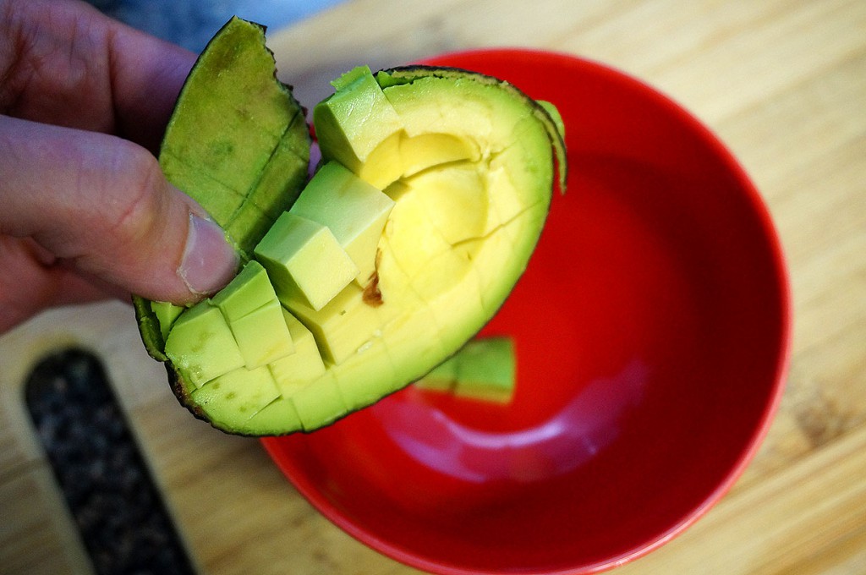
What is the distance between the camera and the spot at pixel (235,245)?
18.4 cm
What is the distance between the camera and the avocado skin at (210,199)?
18.2 cm
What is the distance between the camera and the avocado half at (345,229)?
17.6 cm
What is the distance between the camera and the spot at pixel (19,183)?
16.4 cm
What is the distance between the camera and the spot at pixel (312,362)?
18.5 cm
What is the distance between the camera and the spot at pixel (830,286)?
23.6 cm
